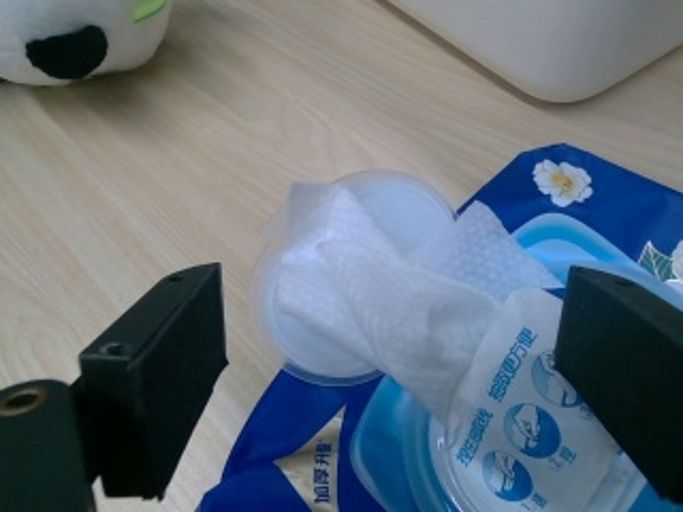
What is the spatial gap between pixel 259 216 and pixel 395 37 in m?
0.166

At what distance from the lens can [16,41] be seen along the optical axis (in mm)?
238

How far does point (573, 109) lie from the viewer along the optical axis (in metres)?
0.260

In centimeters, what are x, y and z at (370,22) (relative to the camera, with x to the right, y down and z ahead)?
(2.0, -16.4, 32.5)

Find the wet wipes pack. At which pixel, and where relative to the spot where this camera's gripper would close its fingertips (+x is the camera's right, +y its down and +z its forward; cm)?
[641, 225], offset (9.2, -1.7, 4.3)

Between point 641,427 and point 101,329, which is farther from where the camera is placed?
point 101,329

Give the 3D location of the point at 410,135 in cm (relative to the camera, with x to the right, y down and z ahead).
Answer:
(3.9, -6.8, 26.2)

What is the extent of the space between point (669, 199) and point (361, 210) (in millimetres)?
104

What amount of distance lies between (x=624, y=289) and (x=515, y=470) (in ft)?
0.228

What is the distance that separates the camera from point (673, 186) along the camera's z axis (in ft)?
0.744

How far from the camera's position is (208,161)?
267 mm

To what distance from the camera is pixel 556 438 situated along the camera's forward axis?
120 millimetres

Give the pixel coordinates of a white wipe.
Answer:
[395, 278]

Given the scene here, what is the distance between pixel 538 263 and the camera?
0.160 metres

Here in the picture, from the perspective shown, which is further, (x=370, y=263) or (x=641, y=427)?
(x=370, y=263)

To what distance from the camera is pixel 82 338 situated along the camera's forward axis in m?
0.214

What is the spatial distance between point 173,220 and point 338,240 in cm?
12.1

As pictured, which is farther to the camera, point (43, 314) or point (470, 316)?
point (43, 314)

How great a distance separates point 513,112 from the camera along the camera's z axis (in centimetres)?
26.5
